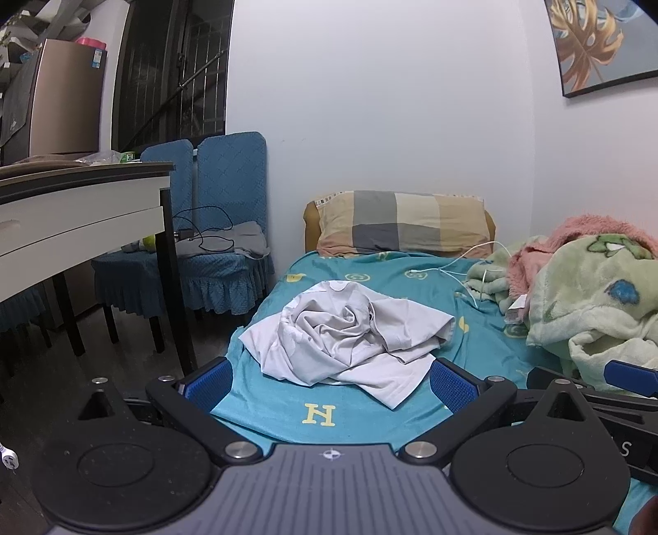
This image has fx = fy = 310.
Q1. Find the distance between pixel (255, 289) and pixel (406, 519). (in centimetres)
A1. Estimated: 124.8 centimetres.

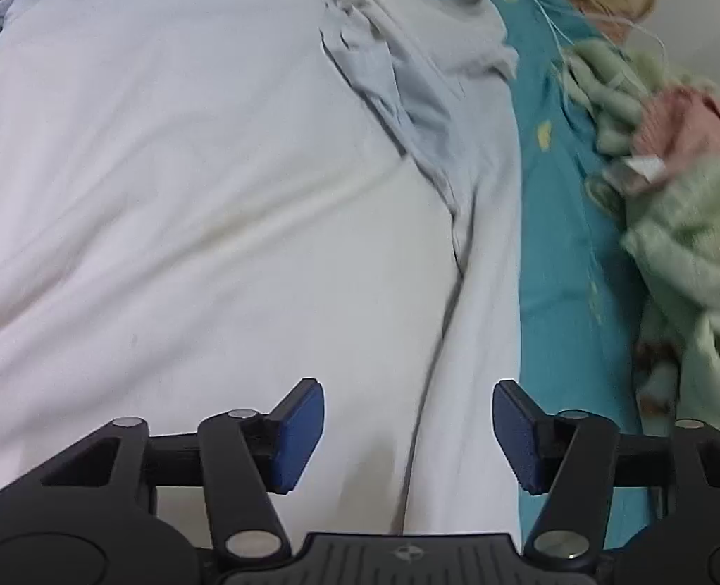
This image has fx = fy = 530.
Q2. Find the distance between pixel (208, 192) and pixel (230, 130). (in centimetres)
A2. Estimated: 4.7 centimetres.

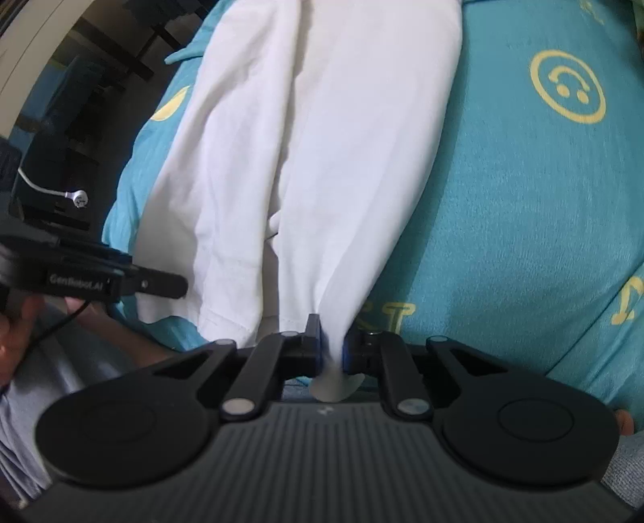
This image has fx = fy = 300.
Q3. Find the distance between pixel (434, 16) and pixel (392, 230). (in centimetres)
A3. Estimated: 15.1 centimetres.

